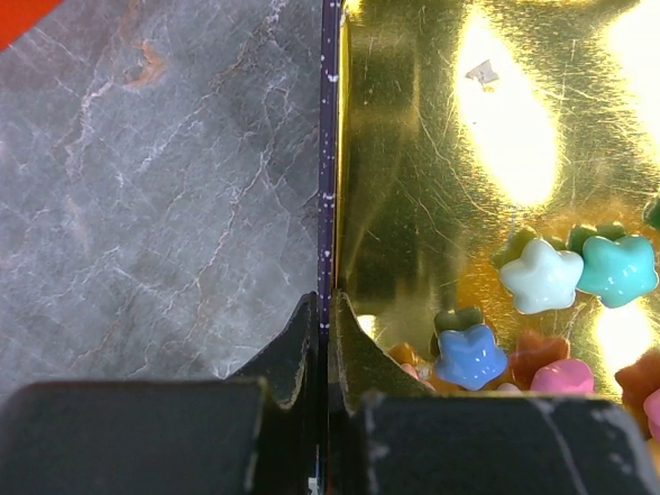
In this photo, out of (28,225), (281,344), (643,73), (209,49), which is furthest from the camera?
(28,225)

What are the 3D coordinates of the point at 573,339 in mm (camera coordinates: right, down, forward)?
(91, 35, 164)

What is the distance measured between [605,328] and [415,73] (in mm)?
115

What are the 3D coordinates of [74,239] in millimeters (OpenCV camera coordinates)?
(-115, -4, 196)

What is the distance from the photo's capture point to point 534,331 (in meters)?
0.17

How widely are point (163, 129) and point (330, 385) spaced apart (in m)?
0.13

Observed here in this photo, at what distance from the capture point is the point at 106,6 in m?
0.16

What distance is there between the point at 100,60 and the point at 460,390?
188 millimetres

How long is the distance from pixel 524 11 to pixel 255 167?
0.341 feet

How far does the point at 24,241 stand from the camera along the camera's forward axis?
202mm

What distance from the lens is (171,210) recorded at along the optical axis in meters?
0.18

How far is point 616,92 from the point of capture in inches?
5.42

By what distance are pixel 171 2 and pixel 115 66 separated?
0.109 feet

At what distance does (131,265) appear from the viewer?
0.20m

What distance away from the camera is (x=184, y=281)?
0.19m

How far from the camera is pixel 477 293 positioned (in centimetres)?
16.4

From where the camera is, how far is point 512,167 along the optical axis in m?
0.15

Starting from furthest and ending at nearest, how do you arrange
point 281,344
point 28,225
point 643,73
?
point 28,225 > point 643,73 > point 281,344

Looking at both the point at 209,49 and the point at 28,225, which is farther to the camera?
the point at 28,225

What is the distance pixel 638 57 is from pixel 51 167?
0.22 meters

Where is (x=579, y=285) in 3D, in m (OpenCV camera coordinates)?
(0.088, 0.014, 0.155)

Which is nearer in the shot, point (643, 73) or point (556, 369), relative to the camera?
point (643, 73)

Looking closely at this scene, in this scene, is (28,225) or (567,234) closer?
(567,234)
